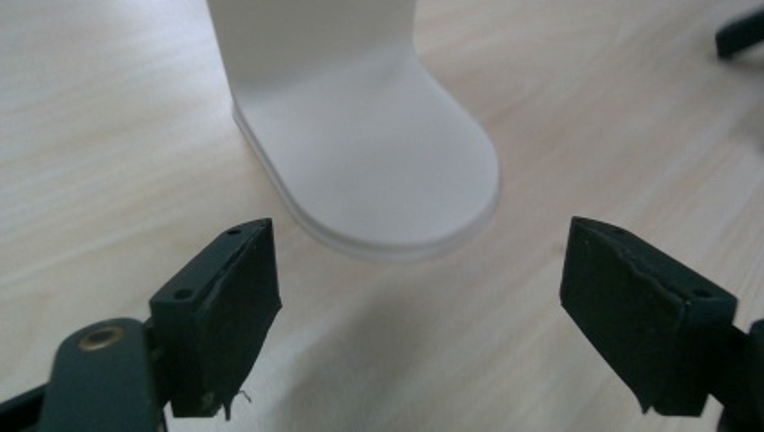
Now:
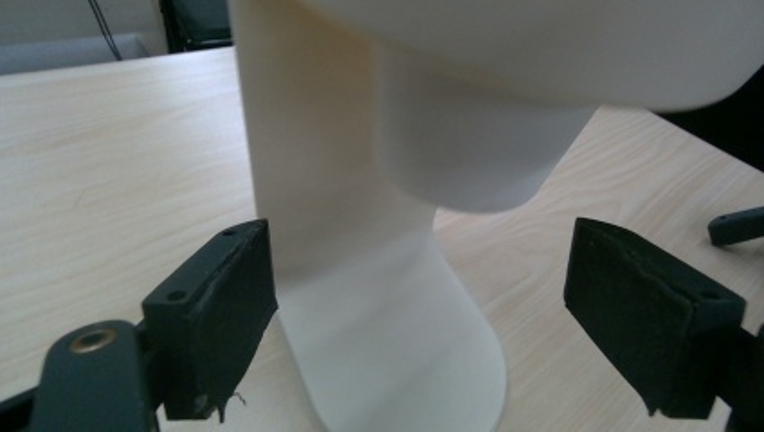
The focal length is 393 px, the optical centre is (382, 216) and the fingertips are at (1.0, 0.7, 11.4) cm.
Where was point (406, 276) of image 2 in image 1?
[388, 90]
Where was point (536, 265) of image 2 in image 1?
[530, 82]
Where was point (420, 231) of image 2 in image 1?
[403, 38]
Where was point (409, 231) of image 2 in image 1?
[391, 37]
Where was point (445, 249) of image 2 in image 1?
[429, 66]
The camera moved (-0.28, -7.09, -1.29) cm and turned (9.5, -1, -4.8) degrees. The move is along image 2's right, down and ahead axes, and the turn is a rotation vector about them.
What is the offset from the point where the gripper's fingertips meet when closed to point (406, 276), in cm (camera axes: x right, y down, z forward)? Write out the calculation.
In image 1: (388, 90)
Lens distortion: small
Without the rotation = (388, 90) rotated by (-9.5, 1, 4.8) degrees = (402, 160)
Shift in y = 160 - 276 = -116 px
Pixels from centre = 160 - 216 = -56 px
Depth = (focal length * move down - pixels from centre * move ahead) / shift = (393 * (-7.09) - (-56) * (-1.29)) / (-116) = (-2786.37 - 72.24) / (-116) = -2858.61 / (-116) = 24.6 cm
Right of the camera = (x - centre x) * depth / focal length = (406 - 382) * 24.6 / 393 = 1.5 cm
Down from the camera = (y - centre y) * depth / focal length = (276 - 216) * 24.6 / 393 = 3.8 cm
Offset = (right, down, depth) - fingertips = (1.5, 3.8, 24.6) - (1.0, 0.7, 11.4) = (0.5, 3.1, 13.2) cm
Between the fingers? no
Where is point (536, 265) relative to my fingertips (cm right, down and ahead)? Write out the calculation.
In image 1: (530, 82)
Lens distortion: small
Without the rotation = (530, 82) rotated by (-9.5, 1, 4.8) degrees = (540, 163)
Shift in y = 163 - 265 = -102 px
Pixels from centre = 163 - 216 = -53 px
Depth = (focal length * move down - pixels from centre * move ahead) / shift = (393 * (-7.09) - (-53) * (-1.29)) / (-102) = (-2786.37 - 68.37) / (-102) = -2854.74 / (-102) = 28.0 cm
Right of the camera = (x - centre x) * depth / focal length = (536 - 382) * 28.0 / 393 = 11.0 cm
Down from the camera = (y - centre y) * depth / focal length = (265 - 216) * 28.0 / 393 = 3.5 cm
Offset = (right, down, depth) - fingertips = (11.0, 3.5, 28.0) - (1.0, 0.7, 11.4) = (10.0, 2.8, 16.6) cm
Between the fingers? no
